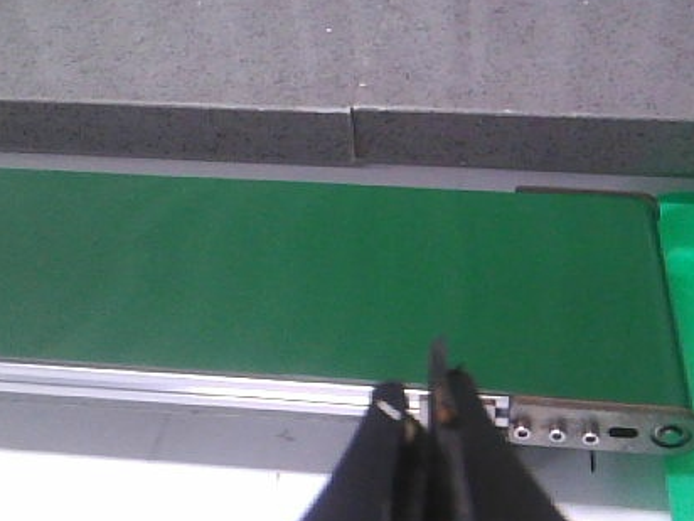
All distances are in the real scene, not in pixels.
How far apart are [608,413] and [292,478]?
162 mm

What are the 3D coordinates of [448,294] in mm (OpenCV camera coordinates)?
(51, 17, 410)

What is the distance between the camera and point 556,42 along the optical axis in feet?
1.828

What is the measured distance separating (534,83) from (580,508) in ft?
0.850

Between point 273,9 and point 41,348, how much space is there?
1.096 ft

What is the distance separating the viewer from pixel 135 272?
17.40 inches

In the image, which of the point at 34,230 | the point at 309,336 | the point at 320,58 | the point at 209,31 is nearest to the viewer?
the point at 309,336

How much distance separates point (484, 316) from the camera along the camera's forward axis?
15.63 inches

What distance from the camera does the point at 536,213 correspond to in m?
0.450

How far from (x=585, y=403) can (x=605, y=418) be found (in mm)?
10

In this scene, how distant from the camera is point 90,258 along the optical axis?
0.453 m

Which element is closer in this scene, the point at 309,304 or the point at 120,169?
the point at 309,304

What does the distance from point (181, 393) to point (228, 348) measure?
0.029m

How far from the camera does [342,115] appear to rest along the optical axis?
50.7 centimetres

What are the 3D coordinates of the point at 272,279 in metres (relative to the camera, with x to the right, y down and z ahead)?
(-0.038, 0.009, 0.429)

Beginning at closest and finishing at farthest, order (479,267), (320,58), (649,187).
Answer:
(479,267) < (649,187) < (320,58)

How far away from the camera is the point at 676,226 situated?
516 millimetres

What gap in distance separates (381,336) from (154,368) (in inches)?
4.11

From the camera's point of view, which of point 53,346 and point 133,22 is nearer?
point 53,346

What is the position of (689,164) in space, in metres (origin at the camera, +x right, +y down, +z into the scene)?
(0.207, -0.058, 0.486)

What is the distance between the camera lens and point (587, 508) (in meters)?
0.395

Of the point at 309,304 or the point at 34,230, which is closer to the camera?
the point at 309,304

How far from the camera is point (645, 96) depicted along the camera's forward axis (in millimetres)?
492
